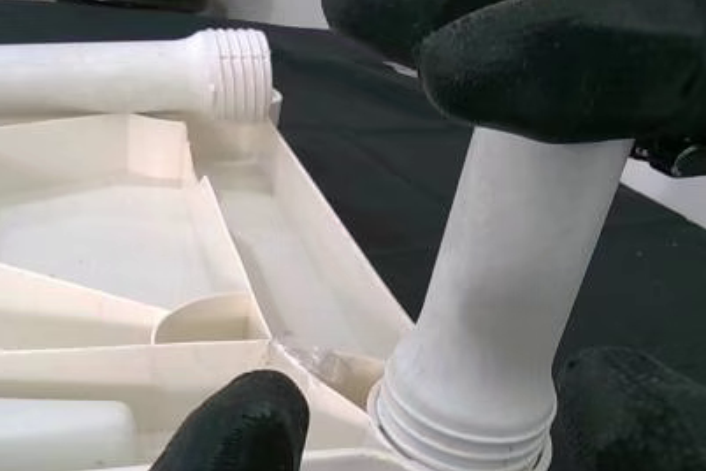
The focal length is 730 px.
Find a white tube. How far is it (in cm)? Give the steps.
Pixel: (216, 74)
Edges: (46, 45), (46, 115)
Span in the image = 115 - 45 = 70 px
Physical span ≈ 3.6 cm
Depth = focal length · physical span / span in the image = 730 · 3.6 / 70 = 37.5 cm
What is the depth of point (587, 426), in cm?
8.5
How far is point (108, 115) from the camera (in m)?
0.393
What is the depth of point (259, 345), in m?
0.229
